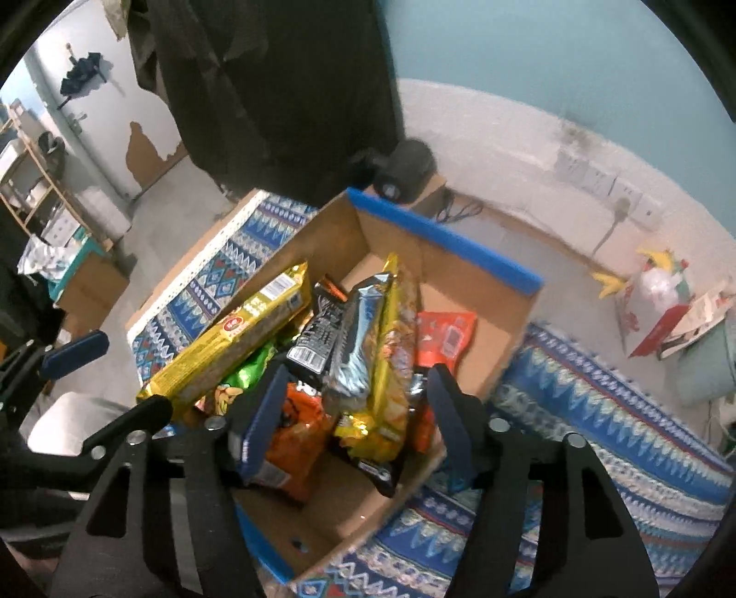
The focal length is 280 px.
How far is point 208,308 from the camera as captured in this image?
41.6 centimetres

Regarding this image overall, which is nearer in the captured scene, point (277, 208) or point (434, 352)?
point (434, 352)

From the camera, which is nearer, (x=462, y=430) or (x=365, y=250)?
(x=462, y=430)

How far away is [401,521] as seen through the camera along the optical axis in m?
0.202

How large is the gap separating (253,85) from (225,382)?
54.2 centimetres

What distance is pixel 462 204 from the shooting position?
0.891 metres

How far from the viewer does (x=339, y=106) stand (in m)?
0.598

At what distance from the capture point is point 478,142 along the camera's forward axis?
677mm

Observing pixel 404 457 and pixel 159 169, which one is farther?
pixel 159 169

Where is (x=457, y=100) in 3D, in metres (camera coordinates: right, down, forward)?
(0.277, -0.542, 0.609)

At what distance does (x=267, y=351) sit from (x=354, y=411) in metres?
0.116

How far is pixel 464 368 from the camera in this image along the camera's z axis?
276 millimetres

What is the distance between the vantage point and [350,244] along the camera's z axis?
0.347 m

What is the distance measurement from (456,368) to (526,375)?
0.078 m

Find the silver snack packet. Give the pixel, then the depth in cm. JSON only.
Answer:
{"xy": [359, 341], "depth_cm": 22.0}

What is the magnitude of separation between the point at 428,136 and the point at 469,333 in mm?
757

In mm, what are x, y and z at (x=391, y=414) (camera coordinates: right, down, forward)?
(25, 85, 193)

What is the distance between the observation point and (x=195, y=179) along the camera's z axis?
1542mm
